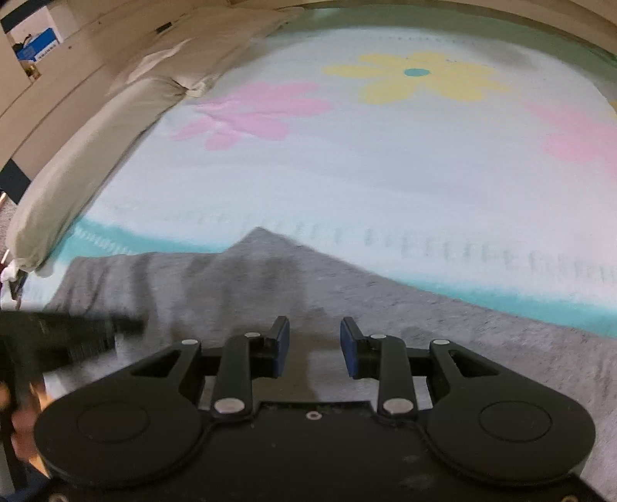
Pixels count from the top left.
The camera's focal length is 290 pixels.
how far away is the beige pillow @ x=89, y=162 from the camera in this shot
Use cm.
44.6 cm
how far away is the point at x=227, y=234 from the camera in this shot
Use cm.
35.1 cm
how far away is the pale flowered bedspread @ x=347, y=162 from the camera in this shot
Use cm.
37.6 cm
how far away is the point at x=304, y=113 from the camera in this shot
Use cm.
45.9 cm
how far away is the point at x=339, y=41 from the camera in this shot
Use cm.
60.9 cm
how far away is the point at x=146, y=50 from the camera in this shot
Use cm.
67.3 cm
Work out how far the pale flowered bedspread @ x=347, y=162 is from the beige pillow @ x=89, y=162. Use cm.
54.1 cm
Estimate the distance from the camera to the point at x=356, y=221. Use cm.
32.7 cm
